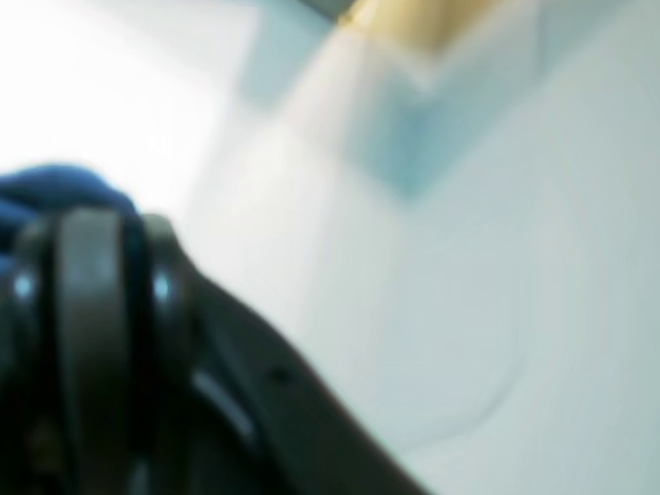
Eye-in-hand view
> Point (424, 299) is how far from point (353, 313)? Give it in centimetres.
Around 4.0 cm
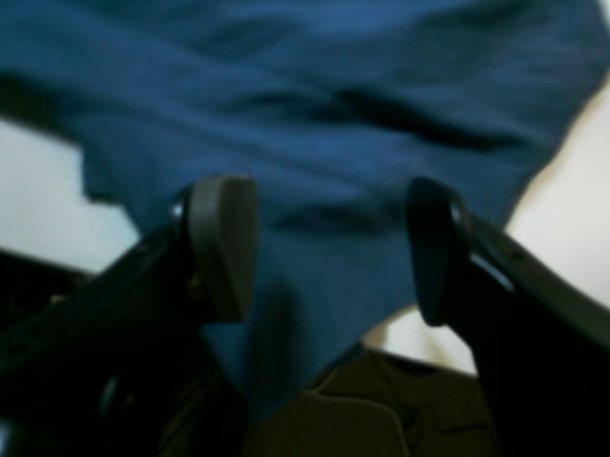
> Point (427, 139) is how far from point (282, 251)? Give it in centimetres.
Around 9.7 cm
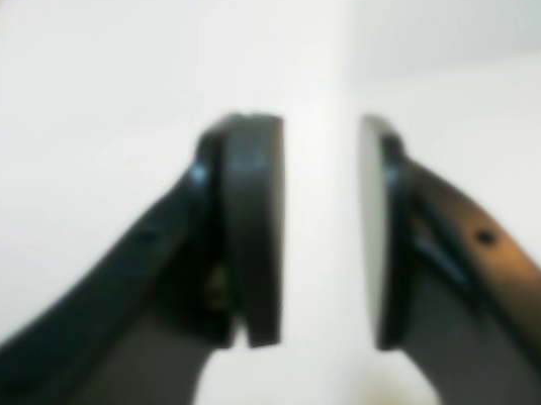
> Point (222, 51) is how far from point (410, 39)? Give it in centimetres.
Around 8.6 cm
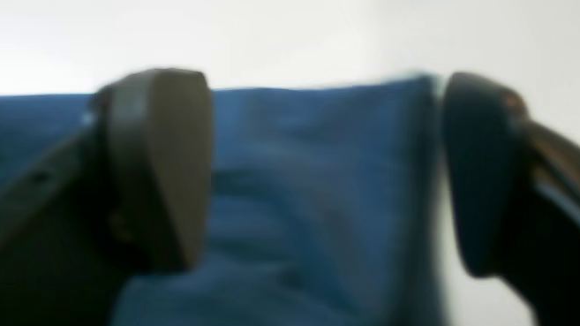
> Point (312, 114) is how far from point (467, 6)? Give it in centimetres.
Around 10.8 cm
